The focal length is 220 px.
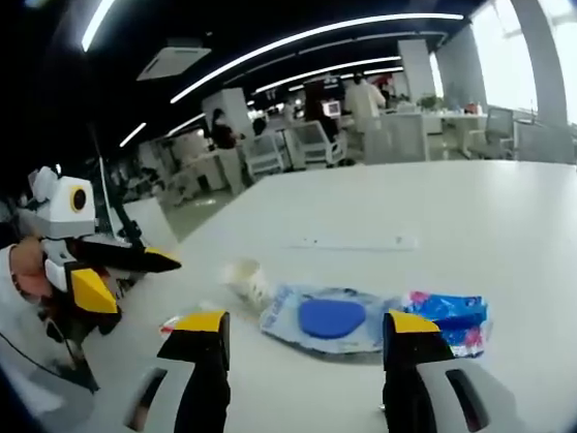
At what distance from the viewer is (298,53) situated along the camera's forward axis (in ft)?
13.363

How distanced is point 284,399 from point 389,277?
0.883ft

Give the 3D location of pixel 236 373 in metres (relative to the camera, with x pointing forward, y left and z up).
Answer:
(0.261, 0.083, -0.237)

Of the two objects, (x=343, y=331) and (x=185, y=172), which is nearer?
(x=343, y=331)

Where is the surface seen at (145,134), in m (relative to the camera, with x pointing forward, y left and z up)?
(4.253, 3.547, 1.981)

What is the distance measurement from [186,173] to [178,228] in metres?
2.064

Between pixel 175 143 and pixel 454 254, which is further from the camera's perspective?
pixel 175 143

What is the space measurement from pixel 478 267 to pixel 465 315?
147mm

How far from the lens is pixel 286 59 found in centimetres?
443.5

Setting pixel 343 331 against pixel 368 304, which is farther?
pixel 368 304

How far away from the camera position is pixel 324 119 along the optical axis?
2417 mm

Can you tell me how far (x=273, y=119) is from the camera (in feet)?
10.905

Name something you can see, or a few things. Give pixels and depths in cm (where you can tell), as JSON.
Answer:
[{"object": "pad packet", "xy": [327, 317], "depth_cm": 30.2}, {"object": "small red-marked wrapper", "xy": [174, 323]}, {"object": "cup", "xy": [244, 278]}, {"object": "printed packet", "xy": [447, 313], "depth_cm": 22.4}]

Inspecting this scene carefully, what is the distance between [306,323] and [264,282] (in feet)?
0.354

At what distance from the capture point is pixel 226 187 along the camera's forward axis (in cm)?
420.9

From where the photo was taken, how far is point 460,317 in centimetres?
19.9

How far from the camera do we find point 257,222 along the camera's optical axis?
28.03 inches

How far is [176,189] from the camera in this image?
446.3 cm
